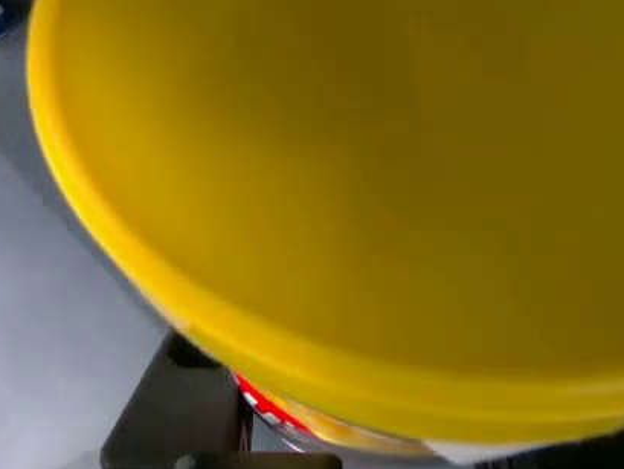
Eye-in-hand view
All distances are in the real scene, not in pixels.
- The spot at (x=29, y=323) to the spot at (x=11, y=243), how far? Roughly is fine.
- That's roughly 54 millimeters.
- I want to know how far the spot at (x=11, y=243) is from the camera. Roughly is fine.
- It's about 292 millimeters away.
- Depth estimate for the spot at (x=67, y=388), please. Roughly is fine.
- Roughly 249 millimeters from the viewpoint.
- So is the spot at (x=83, y=449) further from the camera than 300 millimeters, would you say? (yes/no)
- no
- How far is the spot at (x=23, y=460) from where the picture was taken? Roughly is fine.
- Estimated at 233 millimeters.
